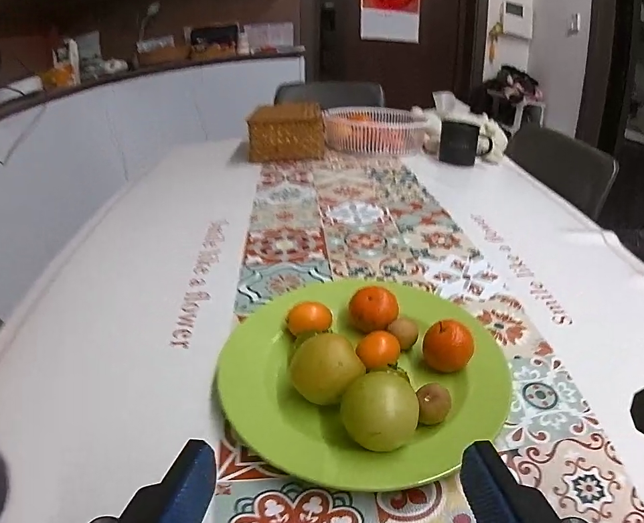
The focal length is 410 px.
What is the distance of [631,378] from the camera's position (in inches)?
11.55

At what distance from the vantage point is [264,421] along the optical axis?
0.251m

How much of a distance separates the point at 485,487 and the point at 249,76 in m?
1.913

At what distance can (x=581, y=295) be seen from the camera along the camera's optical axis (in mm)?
413

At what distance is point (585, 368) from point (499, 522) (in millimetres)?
304

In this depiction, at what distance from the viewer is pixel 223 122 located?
1813 mm

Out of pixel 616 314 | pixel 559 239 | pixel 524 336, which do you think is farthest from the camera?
pixel 559 239

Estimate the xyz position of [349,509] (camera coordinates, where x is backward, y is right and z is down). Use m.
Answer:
(-0.208, 0.015, 0.143)

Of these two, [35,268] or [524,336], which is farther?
[35,268]

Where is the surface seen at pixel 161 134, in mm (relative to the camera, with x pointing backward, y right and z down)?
(-1799, -756, -626)

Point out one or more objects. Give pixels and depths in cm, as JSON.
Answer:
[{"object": "black mug", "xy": [459, 142], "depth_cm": 82.8}, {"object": "white basket", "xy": [373, 128], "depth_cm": 86.6}, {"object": "wicker box", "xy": [286, 132], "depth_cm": 82.2}, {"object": "green plate", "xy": [256, 394], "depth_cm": 27.4}, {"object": "white table", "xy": [90, 353], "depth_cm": 33.4}]

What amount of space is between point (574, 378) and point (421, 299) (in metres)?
0.157

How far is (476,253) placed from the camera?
49.0cm

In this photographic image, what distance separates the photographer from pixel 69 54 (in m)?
1.300

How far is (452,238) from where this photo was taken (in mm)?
527

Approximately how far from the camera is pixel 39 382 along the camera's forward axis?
30.0 cm

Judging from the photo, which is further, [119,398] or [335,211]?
[335,211]

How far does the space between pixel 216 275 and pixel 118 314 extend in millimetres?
116
